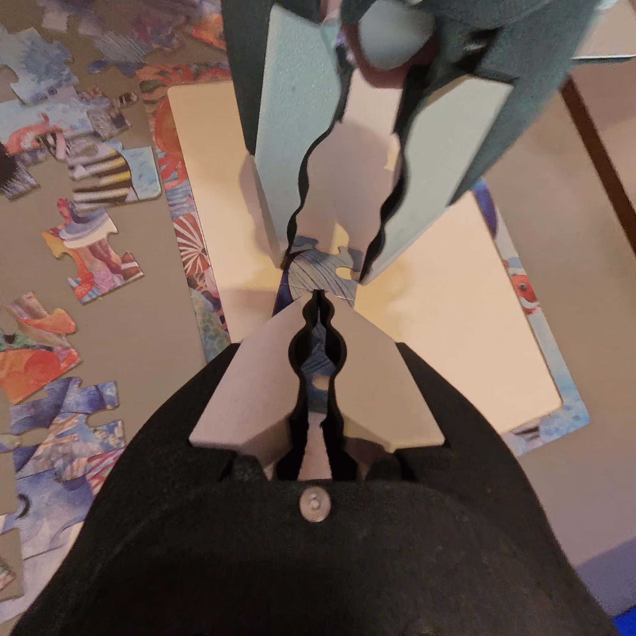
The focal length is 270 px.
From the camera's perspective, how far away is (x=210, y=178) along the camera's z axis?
17.0cm

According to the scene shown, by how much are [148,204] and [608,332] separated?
12.39 inches

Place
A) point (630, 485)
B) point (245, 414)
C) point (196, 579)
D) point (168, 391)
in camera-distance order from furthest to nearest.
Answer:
point (630, 485) > point (168, 391) > point (245, 414) > point (196, 579)

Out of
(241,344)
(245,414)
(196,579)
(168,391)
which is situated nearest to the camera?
(196,579)

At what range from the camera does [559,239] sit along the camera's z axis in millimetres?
197

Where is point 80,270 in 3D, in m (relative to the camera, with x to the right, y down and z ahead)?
(-0.131, -0.026, 0.149)

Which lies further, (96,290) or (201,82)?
(201,82)

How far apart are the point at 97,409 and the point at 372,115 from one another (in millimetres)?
253

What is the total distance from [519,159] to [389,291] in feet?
0.51

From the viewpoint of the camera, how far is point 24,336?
13.9cm

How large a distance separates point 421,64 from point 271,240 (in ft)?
0.30

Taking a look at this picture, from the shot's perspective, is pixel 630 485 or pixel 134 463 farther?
pixel 630 485

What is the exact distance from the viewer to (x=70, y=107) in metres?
0.16

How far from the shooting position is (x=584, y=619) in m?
0.04

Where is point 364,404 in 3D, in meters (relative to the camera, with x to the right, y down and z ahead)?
(0.013, 0.024, 0.073)

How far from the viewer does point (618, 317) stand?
0.624 feet

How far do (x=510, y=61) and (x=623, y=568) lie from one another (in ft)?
0.87

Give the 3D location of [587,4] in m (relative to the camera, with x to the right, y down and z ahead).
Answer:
(0.068, -0.079, 0.067)

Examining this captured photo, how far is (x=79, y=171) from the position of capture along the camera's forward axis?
6.27 inches

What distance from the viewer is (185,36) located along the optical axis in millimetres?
187

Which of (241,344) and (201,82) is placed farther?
(201,82)

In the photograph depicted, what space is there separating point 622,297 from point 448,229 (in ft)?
0.46

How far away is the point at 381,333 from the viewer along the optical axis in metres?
0.10
